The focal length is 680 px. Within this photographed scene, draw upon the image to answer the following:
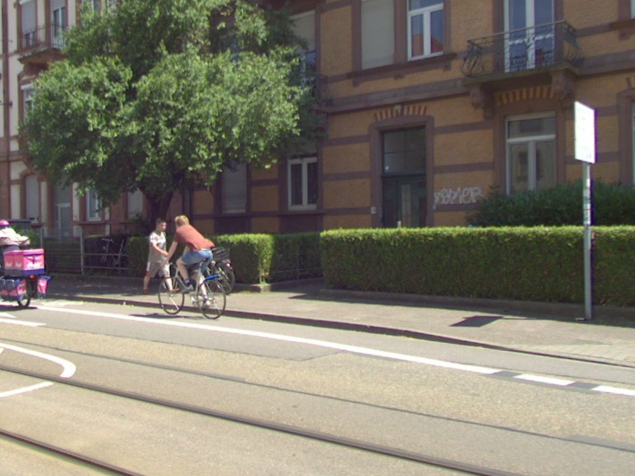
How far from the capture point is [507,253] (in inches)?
452

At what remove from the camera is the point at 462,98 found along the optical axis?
57.7ft

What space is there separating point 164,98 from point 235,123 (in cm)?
171

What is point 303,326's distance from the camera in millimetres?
9826

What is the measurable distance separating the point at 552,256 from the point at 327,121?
9.61 meters

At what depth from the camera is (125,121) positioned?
14.8 metres

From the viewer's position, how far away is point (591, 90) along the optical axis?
1620cm

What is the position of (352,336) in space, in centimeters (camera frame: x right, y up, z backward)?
(42, -123, -901)

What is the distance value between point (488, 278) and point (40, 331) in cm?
711

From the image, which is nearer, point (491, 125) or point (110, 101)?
point (110, 101)

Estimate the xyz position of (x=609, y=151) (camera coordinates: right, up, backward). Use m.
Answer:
(6.10, 1.82, -16.07)

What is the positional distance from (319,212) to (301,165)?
1851mm

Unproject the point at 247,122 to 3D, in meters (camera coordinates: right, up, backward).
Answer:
(-1.53, 2.44, -14.71)

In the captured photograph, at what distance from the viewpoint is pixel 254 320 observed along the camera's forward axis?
1058cm

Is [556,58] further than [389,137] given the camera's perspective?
No

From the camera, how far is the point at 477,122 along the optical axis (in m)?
17.4

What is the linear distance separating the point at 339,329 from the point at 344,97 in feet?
35.5

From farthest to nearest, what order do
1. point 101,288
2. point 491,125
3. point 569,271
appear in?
point 491,125 → point 101,288 → point 569,271

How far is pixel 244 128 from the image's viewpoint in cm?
1504

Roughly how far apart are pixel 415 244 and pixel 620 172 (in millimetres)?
6059

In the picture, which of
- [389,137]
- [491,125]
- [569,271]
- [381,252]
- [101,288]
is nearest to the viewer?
[569,271]

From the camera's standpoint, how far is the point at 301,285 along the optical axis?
14.7 meters

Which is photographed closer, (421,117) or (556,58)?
(556,58)
